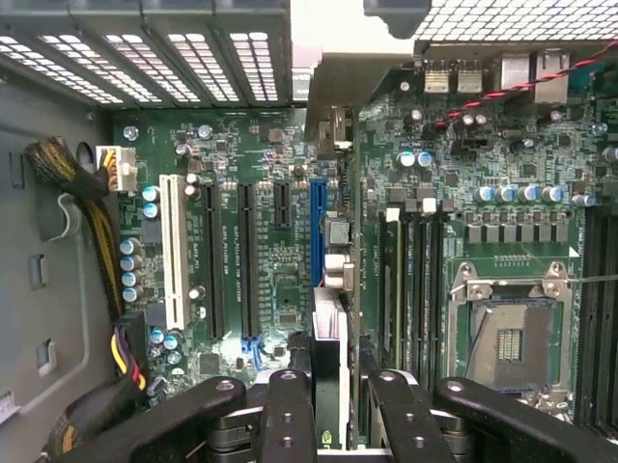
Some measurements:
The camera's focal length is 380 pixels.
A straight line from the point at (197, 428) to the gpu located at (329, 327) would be 50 millimeters long.
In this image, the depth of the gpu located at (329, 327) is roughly 124 millimeters.
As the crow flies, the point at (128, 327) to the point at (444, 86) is 212 millimeters.
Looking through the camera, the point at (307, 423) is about 81 millimeters away.
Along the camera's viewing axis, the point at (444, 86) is 201 millimeters out.
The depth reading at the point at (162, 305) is 218 millimeters.
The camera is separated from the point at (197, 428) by 90 millimeters.
